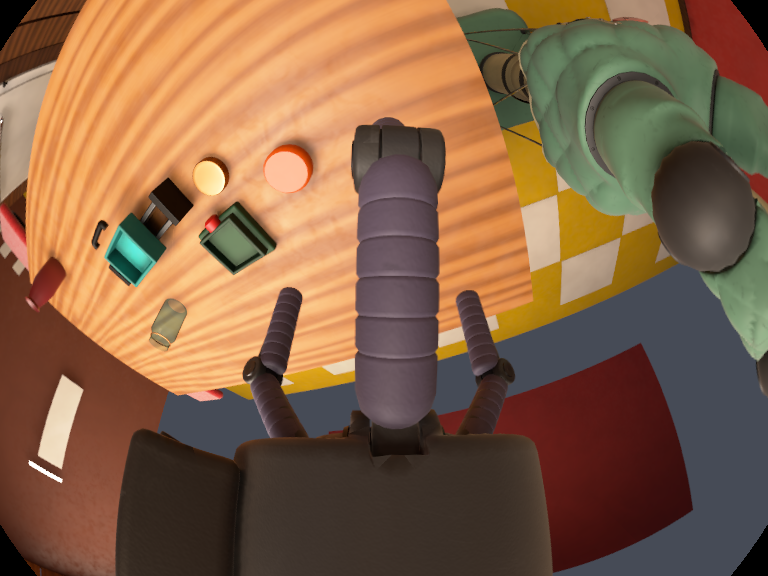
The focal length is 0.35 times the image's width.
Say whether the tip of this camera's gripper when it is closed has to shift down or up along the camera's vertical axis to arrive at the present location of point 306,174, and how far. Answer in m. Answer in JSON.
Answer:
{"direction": "up", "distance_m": 0.131}

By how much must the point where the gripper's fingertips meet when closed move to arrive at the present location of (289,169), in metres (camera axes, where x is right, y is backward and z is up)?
(-0.122, -0.186, 0.138)

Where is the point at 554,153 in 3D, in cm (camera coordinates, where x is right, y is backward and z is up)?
(32.8, -40.6, 25.8)

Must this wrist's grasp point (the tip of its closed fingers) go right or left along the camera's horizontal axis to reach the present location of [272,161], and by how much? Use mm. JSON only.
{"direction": "left", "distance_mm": 143}

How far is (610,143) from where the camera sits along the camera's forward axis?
0.653 ft

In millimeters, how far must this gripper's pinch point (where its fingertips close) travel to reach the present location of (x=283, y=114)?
282

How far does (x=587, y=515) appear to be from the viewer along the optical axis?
1981 millimetres

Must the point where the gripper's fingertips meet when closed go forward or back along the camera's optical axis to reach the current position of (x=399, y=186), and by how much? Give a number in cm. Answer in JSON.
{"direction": "back", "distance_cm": 9.1}

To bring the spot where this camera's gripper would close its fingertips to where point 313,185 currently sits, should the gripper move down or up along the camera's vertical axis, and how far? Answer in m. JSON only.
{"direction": "up", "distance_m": 0.129}

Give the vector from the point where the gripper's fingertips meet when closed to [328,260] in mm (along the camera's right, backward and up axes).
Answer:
(-95, -333, 31)

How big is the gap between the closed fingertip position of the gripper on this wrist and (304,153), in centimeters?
26.0

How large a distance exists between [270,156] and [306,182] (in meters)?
0.061

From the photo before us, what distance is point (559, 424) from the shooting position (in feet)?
10.084

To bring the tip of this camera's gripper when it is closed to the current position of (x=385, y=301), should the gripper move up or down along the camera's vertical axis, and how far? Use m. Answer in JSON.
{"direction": "down", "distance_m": 0.018}

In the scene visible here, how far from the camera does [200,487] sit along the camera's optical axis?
0.096 feet

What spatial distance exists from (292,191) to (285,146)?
6.4cm

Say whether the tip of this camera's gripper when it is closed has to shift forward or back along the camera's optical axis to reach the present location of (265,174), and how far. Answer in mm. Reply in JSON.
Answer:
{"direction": "forward", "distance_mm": 187}

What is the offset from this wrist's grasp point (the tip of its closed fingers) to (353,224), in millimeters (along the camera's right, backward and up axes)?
(-46, -281, 82)

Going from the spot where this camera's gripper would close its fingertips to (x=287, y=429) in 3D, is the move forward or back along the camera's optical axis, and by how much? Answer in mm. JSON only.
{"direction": "back", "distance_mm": 47}

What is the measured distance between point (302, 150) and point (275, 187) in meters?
0.063
